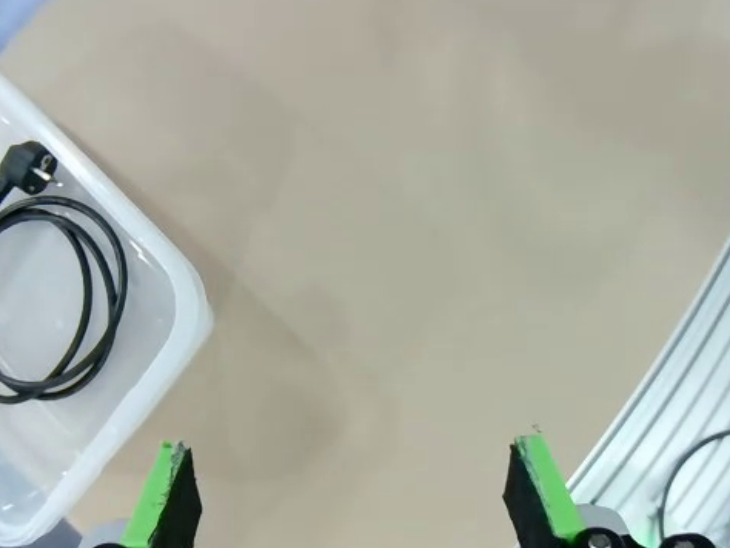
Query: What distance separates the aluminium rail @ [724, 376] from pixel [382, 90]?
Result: Roughly 46.7cm in a straight line.
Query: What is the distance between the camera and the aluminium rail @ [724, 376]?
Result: I'd say 51.7cm.
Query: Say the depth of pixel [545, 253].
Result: Roughly 38.4cm.
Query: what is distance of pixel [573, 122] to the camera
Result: I'd say 39.8cm.
